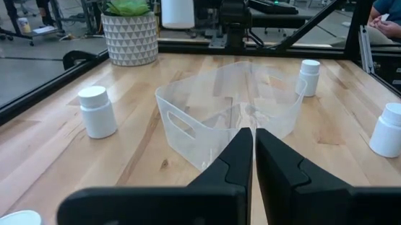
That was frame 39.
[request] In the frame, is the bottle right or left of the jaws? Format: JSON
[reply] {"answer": "left"}
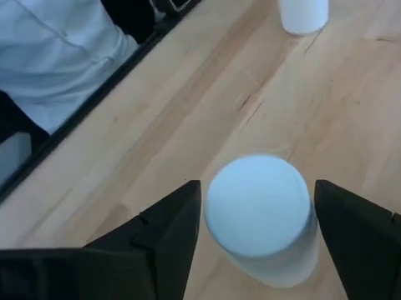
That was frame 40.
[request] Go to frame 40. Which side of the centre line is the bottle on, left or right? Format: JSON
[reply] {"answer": "right"}
